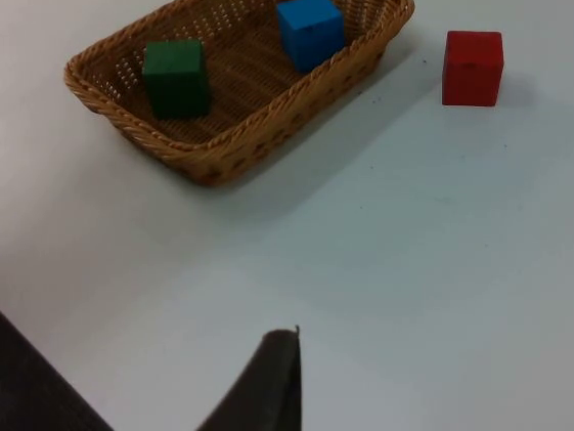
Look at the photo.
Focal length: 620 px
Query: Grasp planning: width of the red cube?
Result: Best guess: 2.0 inches.
